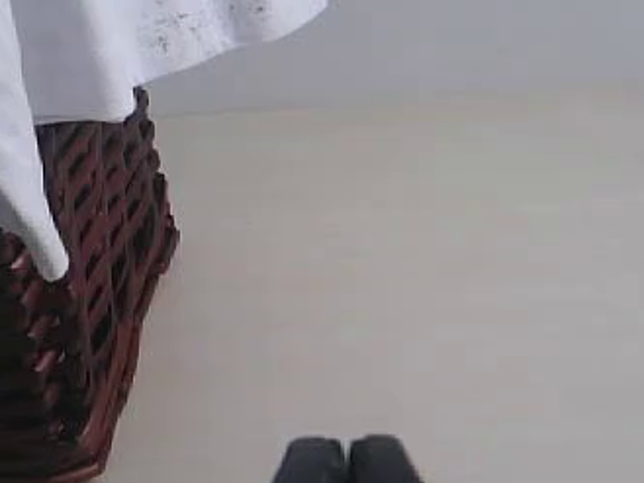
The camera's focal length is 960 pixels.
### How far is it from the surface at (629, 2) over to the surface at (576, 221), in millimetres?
around 214 millimetres

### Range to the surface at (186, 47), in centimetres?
around 36.1 centimetres

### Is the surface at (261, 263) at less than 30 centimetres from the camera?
nope

